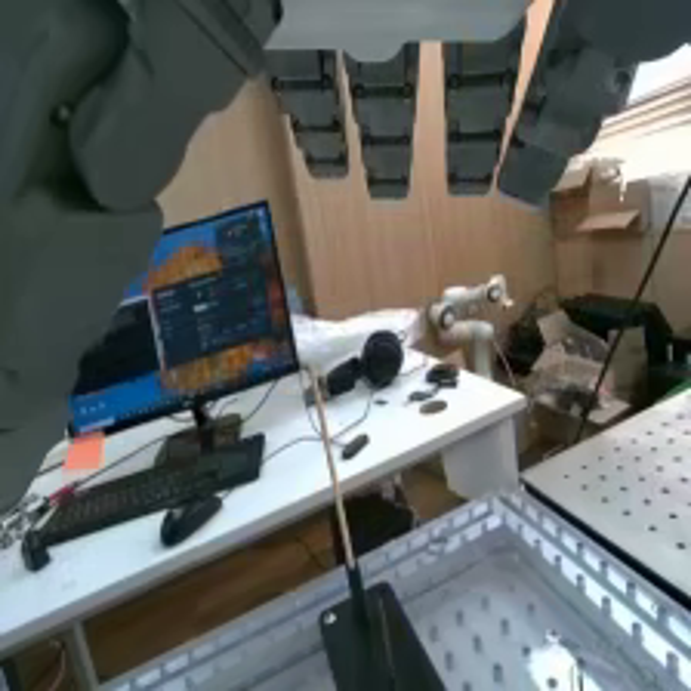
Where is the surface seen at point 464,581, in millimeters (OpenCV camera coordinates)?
(102, 161, 378)

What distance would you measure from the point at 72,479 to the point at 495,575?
1.073 metres

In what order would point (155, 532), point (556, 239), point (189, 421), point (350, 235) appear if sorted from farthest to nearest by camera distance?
point (556, 239), point (350, 235), point (189, 421), point (155, 532)

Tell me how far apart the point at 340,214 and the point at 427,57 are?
95.1 cm

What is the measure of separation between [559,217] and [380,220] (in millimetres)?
1441

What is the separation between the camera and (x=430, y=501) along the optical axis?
2.057 m

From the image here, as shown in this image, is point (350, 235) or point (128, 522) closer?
point (128, 522)

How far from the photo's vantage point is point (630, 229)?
8.684ft

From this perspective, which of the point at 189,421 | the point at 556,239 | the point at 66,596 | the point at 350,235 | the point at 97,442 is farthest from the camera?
the point at 556,239

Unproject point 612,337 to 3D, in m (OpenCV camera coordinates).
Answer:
(1.337, -0.023, 2.140)

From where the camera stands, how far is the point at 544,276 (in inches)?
124.22

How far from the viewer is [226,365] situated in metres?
1.013

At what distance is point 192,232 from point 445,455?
0.692 m

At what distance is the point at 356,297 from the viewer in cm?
266.4

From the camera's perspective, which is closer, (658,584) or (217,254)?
(658,584)

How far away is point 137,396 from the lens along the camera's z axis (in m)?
0.989

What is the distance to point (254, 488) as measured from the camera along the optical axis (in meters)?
0.779

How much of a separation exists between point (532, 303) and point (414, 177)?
1182 millimetres

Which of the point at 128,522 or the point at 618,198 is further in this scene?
the point at 618,198

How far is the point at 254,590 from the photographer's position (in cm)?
178.9

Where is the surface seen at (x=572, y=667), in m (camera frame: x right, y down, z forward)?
(0.152, 0.167, 0.287)

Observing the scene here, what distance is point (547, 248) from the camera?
3.137 metres

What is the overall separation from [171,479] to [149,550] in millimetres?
192
